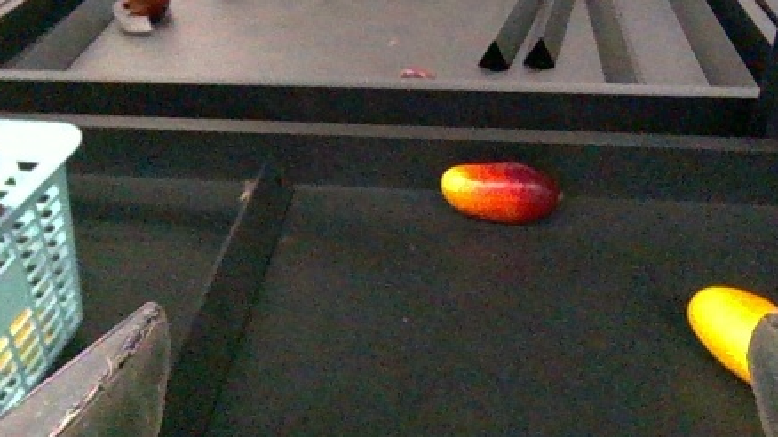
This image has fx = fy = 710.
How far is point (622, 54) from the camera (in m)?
1.020
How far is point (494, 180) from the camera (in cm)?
73.7
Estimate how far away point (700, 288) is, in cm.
66.8
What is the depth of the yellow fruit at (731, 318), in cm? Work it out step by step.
True size ≈ 6.1 cm
Opposite edges: (713, 354), (745, 291)
Size in pixels = √((745 − 713)² + (354 − 291)²) = 71 px
Depth = focal length × true size / size in pixels = 710 × 6.1 / 71 = 61.0 cm
